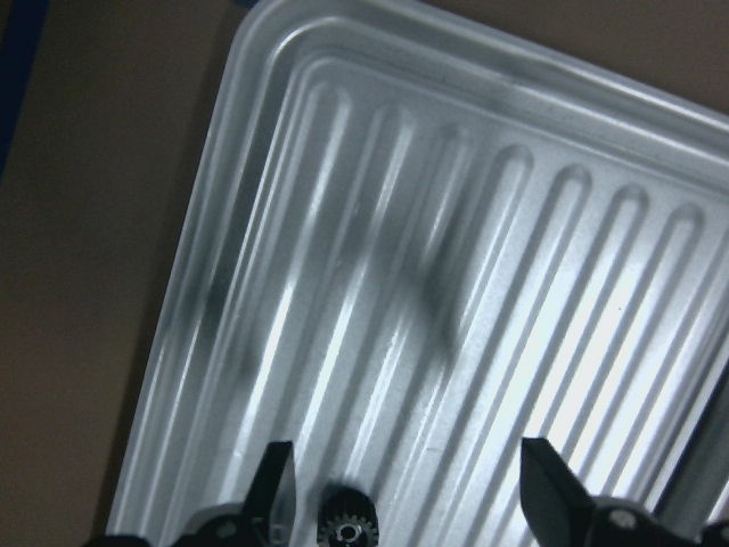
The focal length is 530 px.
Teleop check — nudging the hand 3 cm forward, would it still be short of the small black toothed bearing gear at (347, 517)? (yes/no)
No.

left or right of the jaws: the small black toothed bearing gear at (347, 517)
left

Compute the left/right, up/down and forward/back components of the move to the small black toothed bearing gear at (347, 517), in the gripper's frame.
1.9 cm left, 2.6 cm down, 1.8 cm forward.

